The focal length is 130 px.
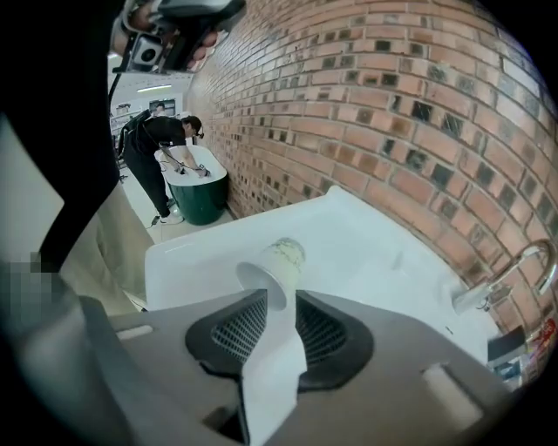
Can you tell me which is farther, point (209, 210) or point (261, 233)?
point (209, 210)

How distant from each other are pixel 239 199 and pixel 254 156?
0.498 m

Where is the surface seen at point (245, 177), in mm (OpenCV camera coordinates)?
(-261, -346, 947)

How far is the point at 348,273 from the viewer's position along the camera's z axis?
0.243 m

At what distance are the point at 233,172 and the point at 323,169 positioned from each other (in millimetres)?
935

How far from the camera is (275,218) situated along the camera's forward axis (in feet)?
0.968

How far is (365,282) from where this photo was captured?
226 mm

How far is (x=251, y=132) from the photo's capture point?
0.708 m

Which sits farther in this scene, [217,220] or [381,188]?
[217,220]

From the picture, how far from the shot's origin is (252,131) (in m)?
0.698

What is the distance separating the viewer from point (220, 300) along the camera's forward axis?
0.254ft

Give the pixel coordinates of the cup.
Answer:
[277, 262]

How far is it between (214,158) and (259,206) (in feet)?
3.467

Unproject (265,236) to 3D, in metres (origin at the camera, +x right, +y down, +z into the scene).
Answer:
(-0.030, 0.028, 0.270)

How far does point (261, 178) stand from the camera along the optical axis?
0.775 meters

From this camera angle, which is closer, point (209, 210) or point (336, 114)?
point (336, 114)

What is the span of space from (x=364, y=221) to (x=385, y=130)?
25.4 cm

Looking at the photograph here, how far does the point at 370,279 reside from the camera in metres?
0.229
